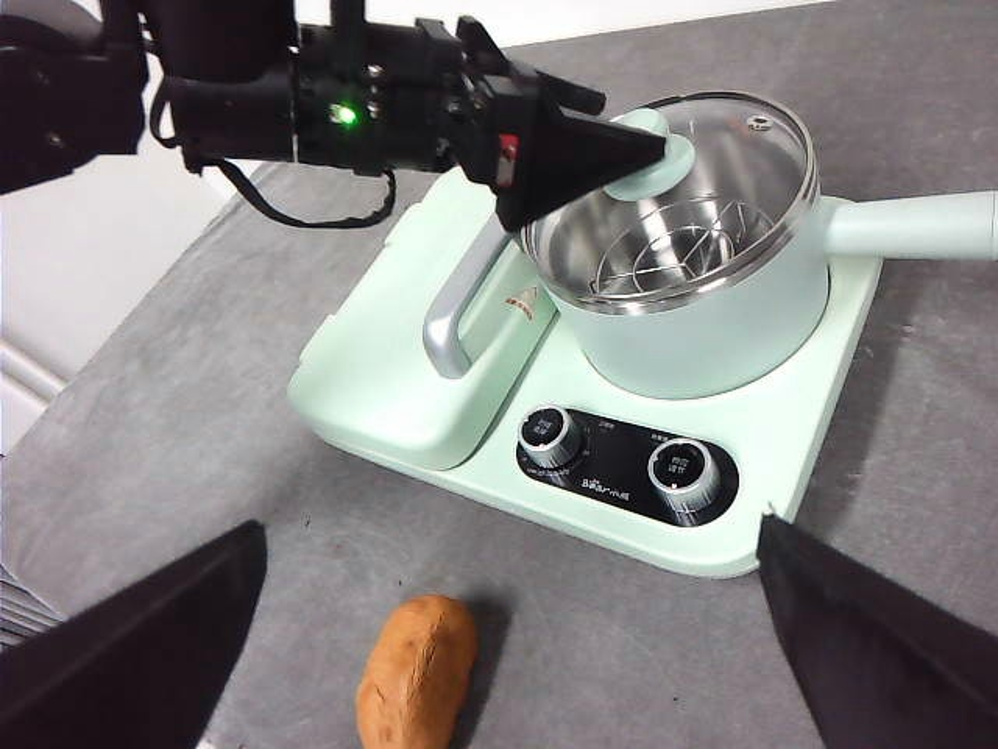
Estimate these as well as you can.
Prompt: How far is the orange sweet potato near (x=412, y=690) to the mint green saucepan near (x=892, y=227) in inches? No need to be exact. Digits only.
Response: 13

